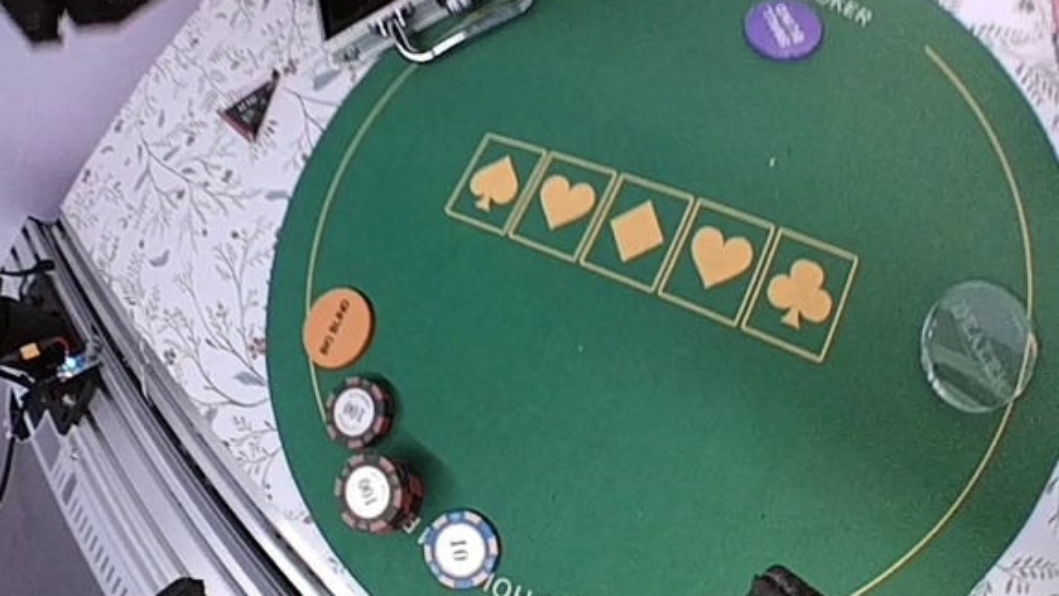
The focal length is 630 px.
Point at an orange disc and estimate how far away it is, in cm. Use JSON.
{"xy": [340, 325], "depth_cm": 36.9}
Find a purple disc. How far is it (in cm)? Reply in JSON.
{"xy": [783, 30], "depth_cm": 31.3}
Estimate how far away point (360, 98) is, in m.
0.432
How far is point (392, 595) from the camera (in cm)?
30.6
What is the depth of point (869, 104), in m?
0.283
